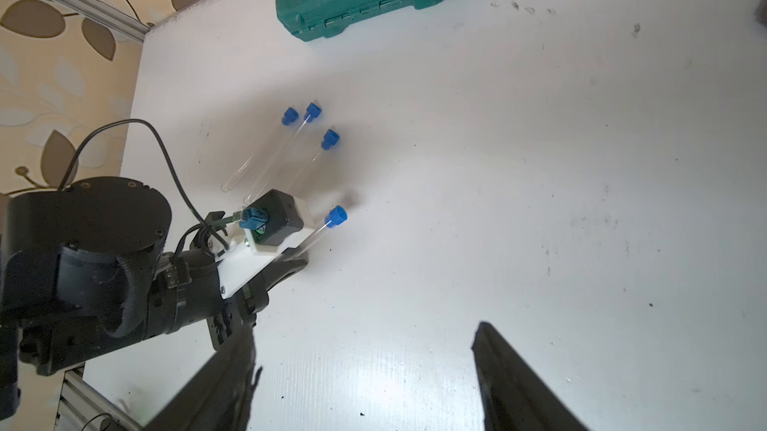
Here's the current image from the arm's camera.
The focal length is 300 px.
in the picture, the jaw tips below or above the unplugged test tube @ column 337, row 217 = below
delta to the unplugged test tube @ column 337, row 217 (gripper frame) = left: 2.2 cm; down: 8.5 cm; forward: 19.2 cm
